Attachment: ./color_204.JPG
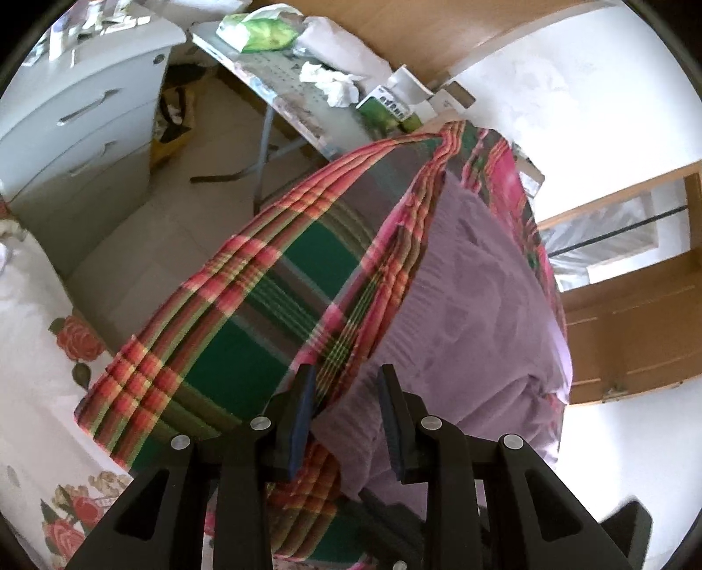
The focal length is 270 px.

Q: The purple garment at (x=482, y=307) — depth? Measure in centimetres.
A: 21.5 cm
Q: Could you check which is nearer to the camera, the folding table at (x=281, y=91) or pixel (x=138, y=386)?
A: Pixel (x=138, y=386)
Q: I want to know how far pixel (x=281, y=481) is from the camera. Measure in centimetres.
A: 6.4 cm
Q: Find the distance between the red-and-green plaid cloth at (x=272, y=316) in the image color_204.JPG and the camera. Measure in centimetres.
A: 12.4 cm
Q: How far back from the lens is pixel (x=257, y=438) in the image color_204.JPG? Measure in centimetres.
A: 6.9 cm
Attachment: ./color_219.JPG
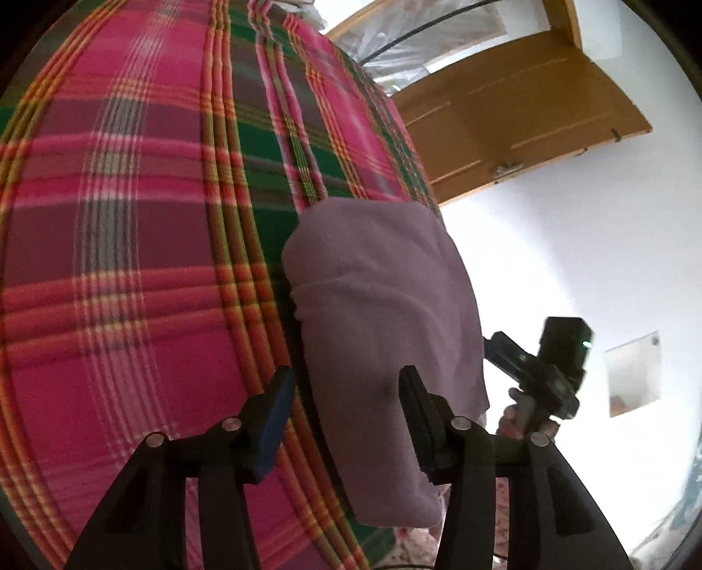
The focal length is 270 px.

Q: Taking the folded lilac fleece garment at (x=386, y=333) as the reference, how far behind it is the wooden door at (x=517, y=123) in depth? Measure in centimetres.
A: 86.6 cm
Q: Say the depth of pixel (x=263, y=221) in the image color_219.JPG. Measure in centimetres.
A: 15.4 cm
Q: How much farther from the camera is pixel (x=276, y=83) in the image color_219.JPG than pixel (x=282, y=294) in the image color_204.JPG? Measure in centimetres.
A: 7.1 cm
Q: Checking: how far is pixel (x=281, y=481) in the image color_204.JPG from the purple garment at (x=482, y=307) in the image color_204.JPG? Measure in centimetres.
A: 20.8 cm
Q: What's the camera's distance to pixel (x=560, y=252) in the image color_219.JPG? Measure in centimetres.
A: 111.2 cm
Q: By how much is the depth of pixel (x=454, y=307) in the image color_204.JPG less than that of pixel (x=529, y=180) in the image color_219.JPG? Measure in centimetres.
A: 97.7 cm
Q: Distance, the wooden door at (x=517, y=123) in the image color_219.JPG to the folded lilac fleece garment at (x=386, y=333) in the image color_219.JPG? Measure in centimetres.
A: 157.1 cm
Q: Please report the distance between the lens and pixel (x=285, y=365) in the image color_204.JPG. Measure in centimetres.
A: 12.3 cm
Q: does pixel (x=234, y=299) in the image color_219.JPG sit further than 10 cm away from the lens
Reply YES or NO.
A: YES
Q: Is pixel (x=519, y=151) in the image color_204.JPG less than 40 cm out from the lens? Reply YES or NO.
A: NO
